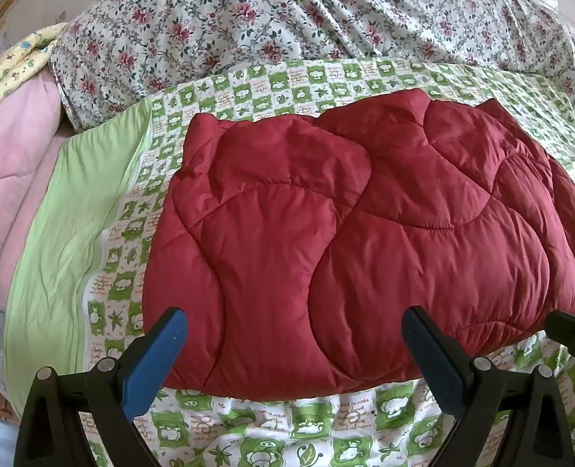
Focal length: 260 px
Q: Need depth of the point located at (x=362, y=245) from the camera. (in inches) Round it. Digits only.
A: 7
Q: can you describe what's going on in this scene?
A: a puffy dark red quilted item is spread out on a green and white patterned cloth. other fabrics are around it, including a flowery one along the top and plain green and pink ones on the left. black and blue gripper parts reach in from the bottom.
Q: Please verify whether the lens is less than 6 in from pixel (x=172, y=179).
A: No.
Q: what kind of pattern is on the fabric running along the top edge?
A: it has small reddish flowers with dark leafy sprigs on a pale background.
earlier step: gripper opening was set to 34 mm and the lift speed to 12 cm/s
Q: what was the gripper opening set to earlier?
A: the gripper opening was set to 34 mm.
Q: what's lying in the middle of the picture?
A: a puffy dark red quilted item
